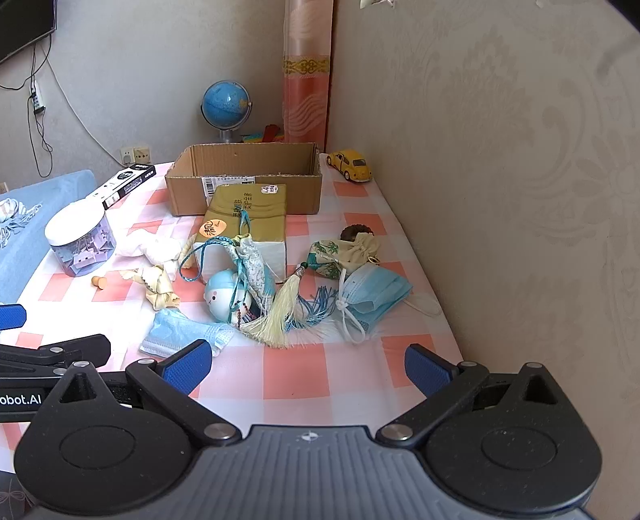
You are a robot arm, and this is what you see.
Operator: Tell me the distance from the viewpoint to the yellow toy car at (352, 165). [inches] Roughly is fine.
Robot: about 21 in
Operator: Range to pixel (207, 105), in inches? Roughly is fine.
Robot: about 41 in
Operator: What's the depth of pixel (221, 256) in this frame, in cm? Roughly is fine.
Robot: about 30 cm
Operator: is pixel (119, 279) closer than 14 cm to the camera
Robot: no
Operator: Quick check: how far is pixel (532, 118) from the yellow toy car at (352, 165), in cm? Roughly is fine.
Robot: about 38 cm
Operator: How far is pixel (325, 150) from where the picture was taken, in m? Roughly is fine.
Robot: about 1.06 m
